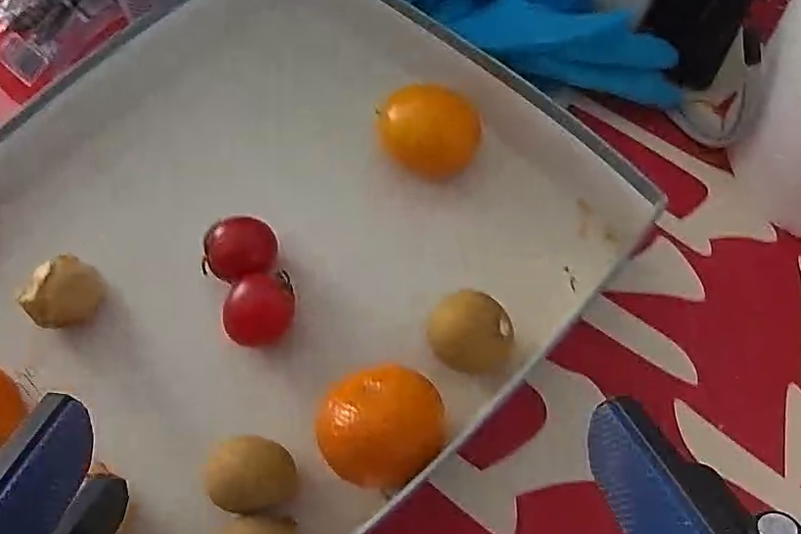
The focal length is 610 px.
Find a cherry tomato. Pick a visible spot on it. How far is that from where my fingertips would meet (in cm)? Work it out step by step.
Where the fingertips would meet: at (343, 392), depth: about 12.9 cm
Cherry tomato: at (258, 308), depth: about 18.7 cm
Forward = object depth - fingertip depth = 18.7 - 12.9 = 5.8 cm
Right of the fingertips: about -2.6 cm
Down from the fingertips: about -1.1 cm
Distance = sqrt(forward^2 + right^2 + down^2) = sqrt(5.8^2 + (-2.6)^2 + (-1.1)^2) = 6.5 cm
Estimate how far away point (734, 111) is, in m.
0.207
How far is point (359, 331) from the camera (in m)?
0.203
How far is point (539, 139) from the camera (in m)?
0.214
